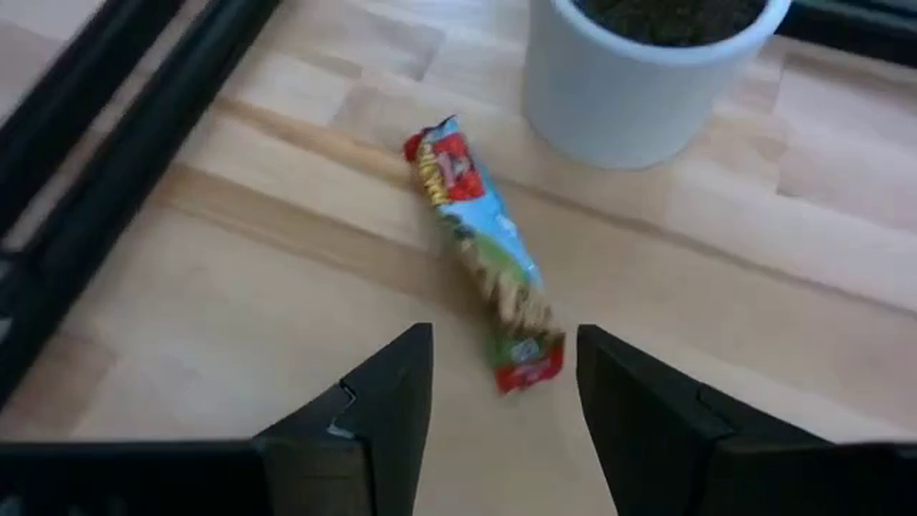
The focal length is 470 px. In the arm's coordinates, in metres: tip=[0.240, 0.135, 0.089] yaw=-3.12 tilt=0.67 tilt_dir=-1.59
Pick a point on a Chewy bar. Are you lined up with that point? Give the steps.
Chewy bar: pixel (526, 350)
Going straight down, the gripper lands at: (479, 377)
Gap right in the picture ≈ 0.017 m
Gap up in the picture ≈ 0.009 m
Picture right, in the arm's axes = (cos(yaw), sin(yaw)) = (cos(-3.12), sin(-3.12)) = (-1.000, -0.022)
Picture up, in the arm's axes = (-sin(yaw), cos(yaw)) = (0.022, -1.000)
Move = gap right * picture right + gap up * picture up = 0.017 * (-1.000, -0.022) + 0.009 * (0.022, -1.000) = (-0.017, -0.009) m
Target = tip + move = (0.240, 0.135) + (-0.017, -0.009) = (0.223, 0.126) m
Distance to move = sqrt((-0.017)^2 + (-0.009)^2) = 0.019 m
Lined up (within 0.02 m)? 0.019 < 0.02, so yes
